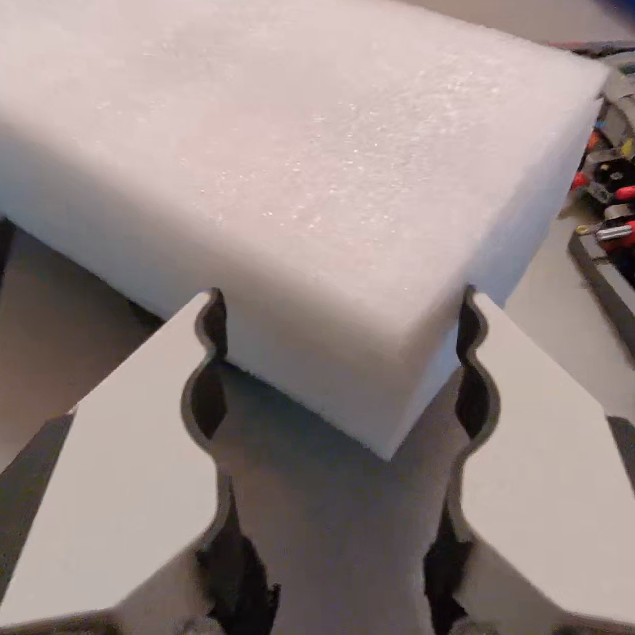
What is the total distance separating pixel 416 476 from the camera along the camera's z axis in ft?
0.709

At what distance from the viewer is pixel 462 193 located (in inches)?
5.73

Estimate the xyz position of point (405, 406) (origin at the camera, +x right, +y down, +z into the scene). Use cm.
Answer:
(2.4, 2.4, 14.2)

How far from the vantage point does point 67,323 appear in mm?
286

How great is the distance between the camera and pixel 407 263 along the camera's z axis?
0.133 meters

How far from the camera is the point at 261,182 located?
0.495 feet

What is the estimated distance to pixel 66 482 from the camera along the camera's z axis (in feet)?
0.254

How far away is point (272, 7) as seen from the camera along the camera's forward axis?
202 millimetres

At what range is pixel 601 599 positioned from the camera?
60mm

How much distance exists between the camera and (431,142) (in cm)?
15.7
